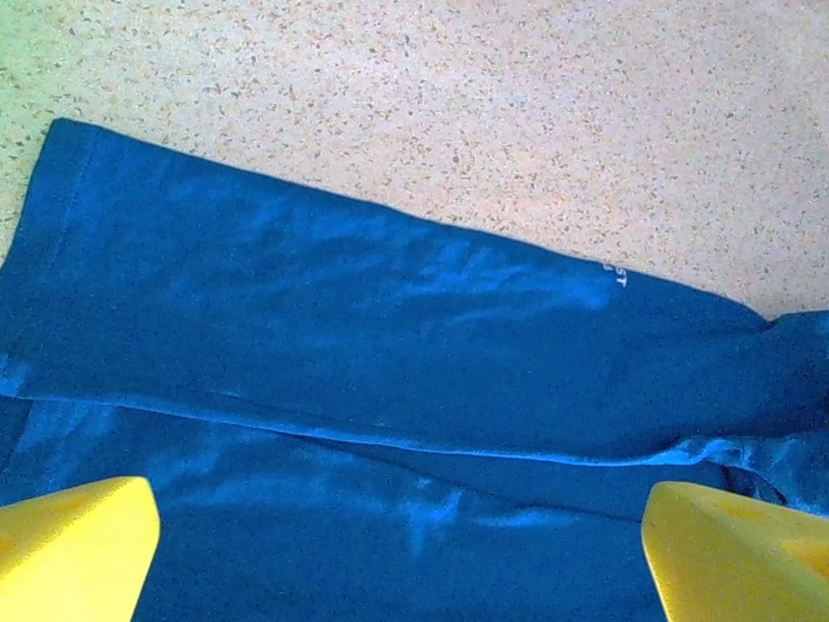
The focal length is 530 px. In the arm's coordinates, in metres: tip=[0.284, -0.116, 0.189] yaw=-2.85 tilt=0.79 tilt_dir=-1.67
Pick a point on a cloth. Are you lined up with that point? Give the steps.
Cloth: pixel (401, 425)
Going straight down, the gripper lands at: (271, 466)
Error right in the picture ~ 0.065 m
Error up in the picture ~ 0.020 m
Picture right, in the arm's axes = (cos(yaw), sin(yaw)) = (cos(-2.85), sin(-2.85)) = (-0.958, -0.287)
Picture up, in the arm's axes = (-sin(yaw), cos(yaw)) = (0.287, -0.958)
Move = error right * picture right + error up * picture up = 0.065 * (-0.958, -0.287) + 0.020 * (0.287, -0.958) = (-0.057, -0.038) m
New position = tip + move = (0.284, -0.116) + (-0.057, -0.038) = (0.227, -0.154) m
Length of the move = sqrt((-0.057)**2 + (-0.038)**2) = 0.069 m
Lined up (within 0.02 m)? 0.069 >= 0.02, so no
